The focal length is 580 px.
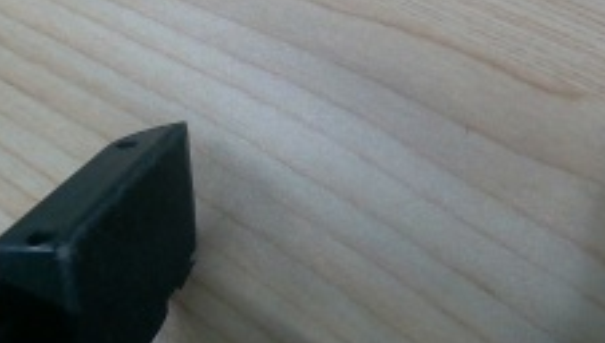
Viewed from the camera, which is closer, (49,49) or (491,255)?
(491,255)

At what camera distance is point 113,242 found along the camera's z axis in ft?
0.221

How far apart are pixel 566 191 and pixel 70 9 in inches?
4.25

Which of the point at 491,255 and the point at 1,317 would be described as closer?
the point at 1,317

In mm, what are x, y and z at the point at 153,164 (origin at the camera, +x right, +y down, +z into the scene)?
(-19, -1, 76)

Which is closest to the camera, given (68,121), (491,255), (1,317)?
(1,317)

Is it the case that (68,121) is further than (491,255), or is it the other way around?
(68,121)

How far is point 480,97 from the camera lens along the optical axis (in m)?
0.109

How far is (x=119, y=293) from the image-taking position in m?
0.070

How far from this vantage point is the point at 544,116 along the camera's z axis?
0.106 m

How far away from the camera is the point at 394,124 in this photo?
0.109 meters

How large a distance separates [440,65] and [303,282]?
0.164ft

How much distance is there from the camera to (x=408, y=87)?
0.112m

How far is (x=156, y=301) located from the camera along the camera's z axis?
0.265ft

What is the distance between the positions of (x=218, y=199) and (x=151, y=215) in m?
0.031

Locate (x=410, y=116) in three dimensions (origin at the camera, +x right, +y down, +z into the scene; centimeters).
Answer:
(2.1, -1.0, 10.9)

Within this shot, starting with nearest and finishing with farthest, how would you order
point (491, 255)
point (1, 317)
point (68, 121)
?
point (1, 317) < point (491, 255) < point (68, 121)

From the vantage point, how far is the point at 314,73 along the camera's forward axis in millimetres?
116

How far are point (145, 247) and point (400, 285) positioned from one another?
4.3 cm

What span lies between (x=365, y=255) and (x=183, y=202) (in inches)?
1.25

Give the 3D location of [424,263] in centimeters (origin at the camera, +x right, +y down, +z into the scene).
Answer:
(2.1, 1.5, 9.7)

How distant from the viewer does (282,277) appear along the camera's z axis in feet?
0.326
